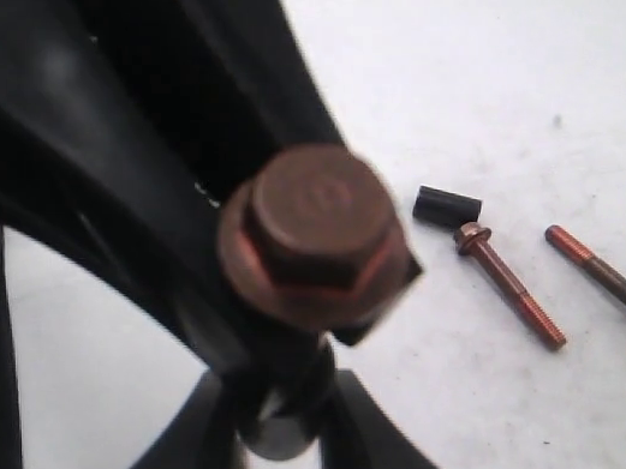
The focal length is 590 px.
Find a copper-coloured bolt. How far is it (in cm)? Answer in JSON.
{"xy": [472, 236], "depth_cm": 30.7}
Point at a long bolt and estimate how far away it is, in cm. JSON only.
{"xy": [560, 239], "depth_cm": 31.6}
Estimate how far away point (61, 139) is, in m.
0.068
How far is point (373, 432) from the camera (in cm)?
9.0
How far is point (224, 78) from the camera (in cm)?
7.8
